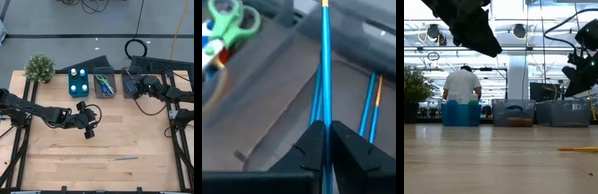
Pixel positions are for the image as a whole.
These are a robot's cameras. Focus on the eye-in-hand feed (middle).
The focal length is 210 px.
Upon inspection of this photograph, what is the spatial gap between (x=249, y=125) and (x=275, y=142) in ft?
0.11

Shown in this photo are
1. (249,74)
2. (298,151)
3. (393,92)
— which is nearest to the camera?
(298,151)

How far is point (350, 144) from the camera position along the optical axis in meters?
0.08

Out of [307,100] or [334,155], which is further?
[307,100]

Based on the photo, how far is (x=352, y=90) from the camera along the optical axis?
236 millimetres

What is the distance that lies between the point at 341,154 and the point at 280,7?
23.8cm

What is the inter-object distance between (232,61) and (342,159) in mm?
192

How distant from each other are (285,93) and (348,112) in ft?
0.24

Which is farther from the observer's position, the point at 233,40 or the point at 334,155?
the point at 233,40

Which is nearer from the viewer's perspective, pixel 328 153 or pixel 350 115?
pixel 328 153

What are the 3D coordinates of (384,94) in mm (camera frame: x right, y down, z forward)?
(97, -3, 230)

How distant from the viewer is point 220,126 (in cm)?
22.1

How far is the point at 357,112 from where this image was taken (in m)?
0.22

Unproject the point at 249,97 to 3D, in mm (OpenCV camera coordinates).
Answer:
(-57, 1, 238)

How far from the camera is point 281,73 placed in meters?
0.25

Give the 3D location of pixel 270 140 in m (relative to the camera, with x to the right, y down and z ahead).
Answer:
(-0.029, 0.044, 0.211)

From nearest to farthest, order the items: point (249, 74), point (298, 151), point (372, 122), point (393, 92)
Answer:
point (298, 151), point (372, 122), point (393, 92), point (249, 74)

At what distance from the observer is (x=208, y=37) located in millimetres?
234

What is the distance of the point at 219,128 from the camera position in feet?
0.72

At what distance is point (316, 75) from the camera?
25.0 cm

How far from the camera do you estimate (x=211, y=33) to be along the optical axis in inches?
9.31

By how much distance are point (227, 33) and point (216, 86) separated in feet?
0.23
